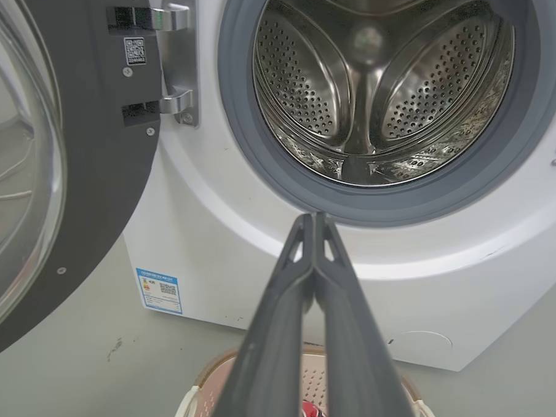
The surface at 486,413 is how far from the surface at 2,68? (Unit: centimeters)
77.6 cm
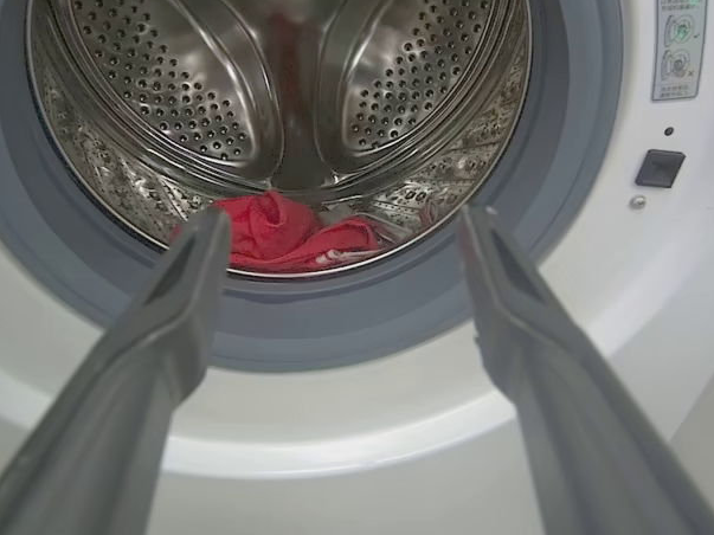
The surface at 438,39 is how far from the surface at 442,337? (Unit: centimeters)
39.8 cm
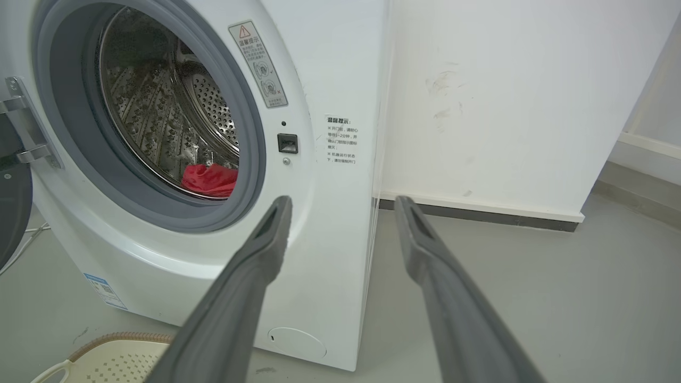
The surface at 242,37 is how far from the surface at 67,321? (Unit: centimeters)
81.3 cm
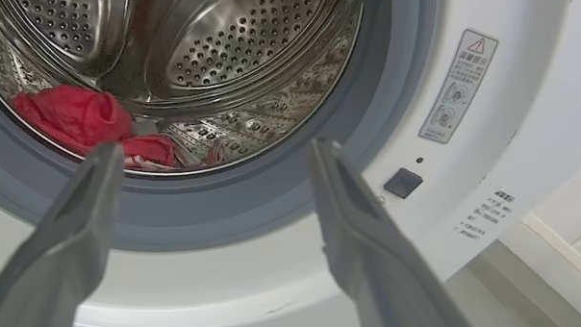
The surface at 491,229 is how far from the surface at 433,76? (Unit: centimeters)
14.8 cm
